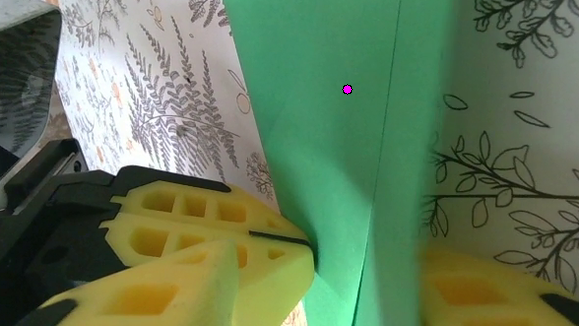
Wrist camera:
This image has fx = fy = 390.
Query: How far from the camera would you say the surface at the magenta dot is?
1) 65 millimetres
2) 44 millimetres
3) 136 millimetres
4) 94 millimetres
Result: 4
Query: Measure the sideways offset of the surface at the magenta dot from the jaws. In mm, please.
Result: Right by 10 millimetres
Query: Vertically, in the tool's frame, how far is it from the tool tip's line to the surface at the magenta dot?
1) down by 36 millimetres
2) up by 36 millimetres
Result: 2
